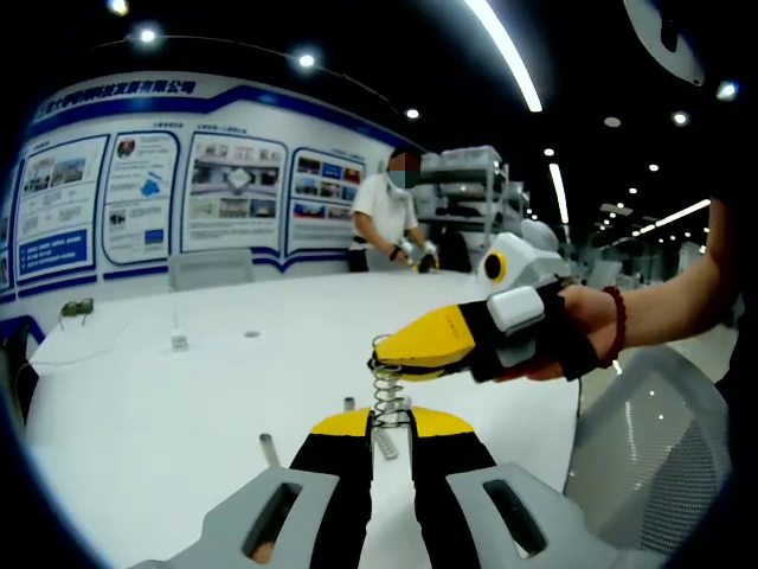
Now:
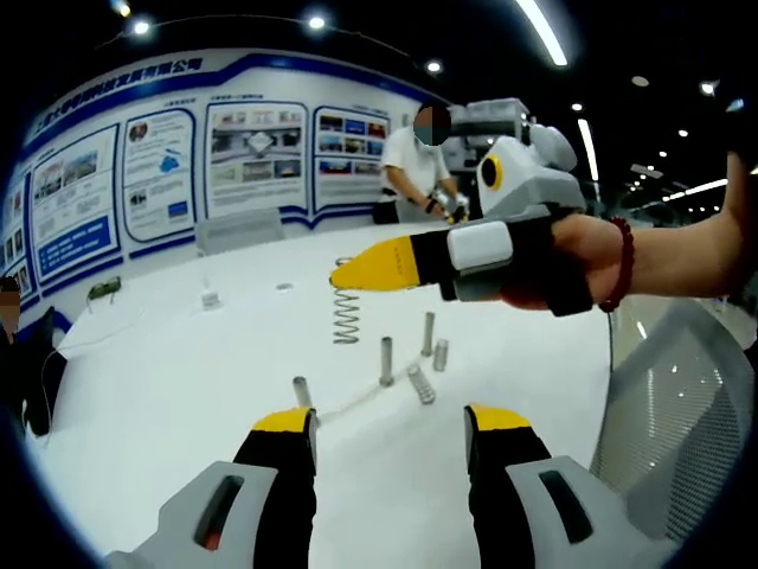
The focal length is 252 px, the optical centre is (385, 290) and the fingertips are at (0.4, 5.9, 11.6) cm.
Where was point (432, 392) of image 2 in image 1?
[395, 449]
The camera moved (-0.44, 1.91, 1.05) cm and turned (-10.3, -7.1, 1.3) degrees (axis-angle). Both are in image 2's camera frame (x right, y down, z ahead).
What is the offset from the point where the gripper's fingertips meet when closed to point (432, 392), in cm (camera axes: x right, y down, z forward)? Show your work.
Match in image 1: (395, 449)
Lens distortion: too large to triangulate
Depth by eye ≈ 24.4 cm
Right of the camera ≈ 4.9 cm
Down from the camera ≈ 10.6 cm
Offset = (right, down, depth) - fingertips = (4.9, 10.6, 24.4) - (0.4, 5.9, 11.6) = (4.5, 4.7, 12.8) cm
Between the fingers? no
